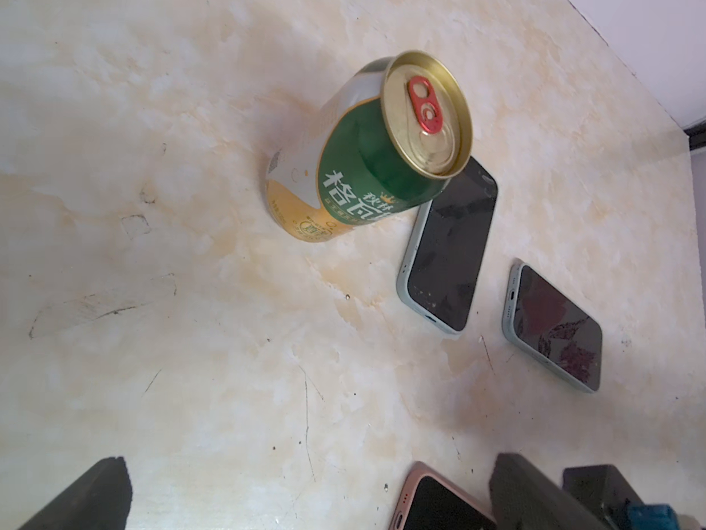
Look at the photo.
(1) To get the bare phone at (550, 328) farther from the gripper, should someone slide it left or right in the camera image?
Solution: right
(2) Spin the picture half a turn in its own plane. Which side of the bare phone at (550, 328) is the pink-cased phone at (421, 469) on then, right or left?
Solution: right
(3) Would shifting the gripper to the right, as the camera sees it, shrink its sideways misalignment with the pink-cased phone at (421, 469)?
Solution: yes
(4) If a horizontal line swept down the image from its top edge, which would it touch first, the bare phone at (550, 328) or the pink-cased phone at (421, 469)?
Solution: the bare phone
